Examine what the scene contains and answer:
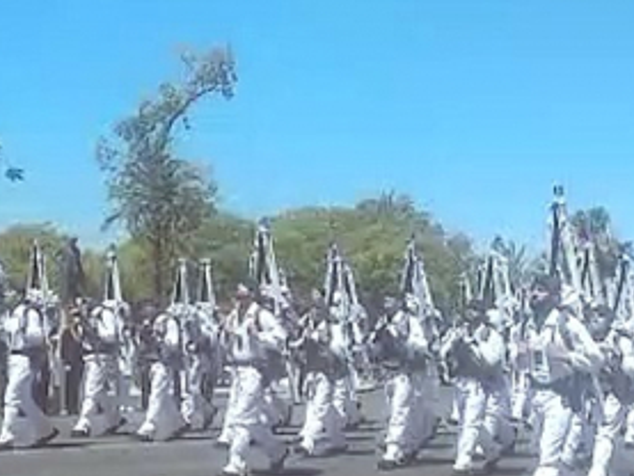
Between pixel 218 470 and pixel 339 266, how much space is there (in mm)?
5371

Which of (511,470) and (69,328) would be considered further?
(69,328)

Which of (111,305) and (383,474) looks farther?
(111,305)

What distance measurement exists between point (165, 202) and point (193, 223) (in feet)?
8.09

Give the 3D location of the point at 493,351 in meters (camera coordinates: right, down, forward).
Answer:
(1.90, 1.23, 20.29)

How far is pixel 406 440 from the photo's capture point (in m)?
21.3

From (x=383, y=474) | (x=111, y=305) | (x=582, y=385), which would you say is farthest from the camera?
(x=111, y=305)

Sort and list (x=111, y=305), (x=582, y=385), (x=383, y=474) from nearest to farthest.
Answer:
(x=582, y=385) < (x=383, y=474) < (x=111, y=305)

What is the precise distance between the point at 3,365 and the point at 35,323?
626 mm

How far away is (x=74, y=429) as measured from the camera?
25353mm

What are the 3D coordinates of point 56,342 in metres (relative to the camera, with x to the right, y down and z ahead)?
(-3.41, 1.36, 24.23)

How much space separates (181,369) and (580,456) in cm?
1153

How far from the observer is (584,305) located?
1514 cm

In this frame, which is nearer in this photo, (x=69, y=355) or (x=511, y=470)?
(x=511, y=470)

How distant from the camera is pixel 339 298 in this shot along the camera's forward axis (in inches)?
979

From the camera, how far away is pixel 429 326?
2248cm

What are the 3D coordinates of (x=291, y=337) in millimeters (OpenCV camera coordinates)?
(-316, 1250, 23404)

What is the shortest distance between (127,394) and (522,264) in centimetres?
1041

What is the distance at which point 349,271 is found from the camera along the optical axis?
24453mm

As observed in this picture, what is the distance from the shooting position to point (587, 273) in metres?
16.5

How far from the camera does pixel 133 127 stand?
533 inches

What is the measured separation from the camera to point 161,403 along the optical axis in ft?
80.3

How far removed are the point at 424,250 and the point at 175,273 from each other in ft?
9.67
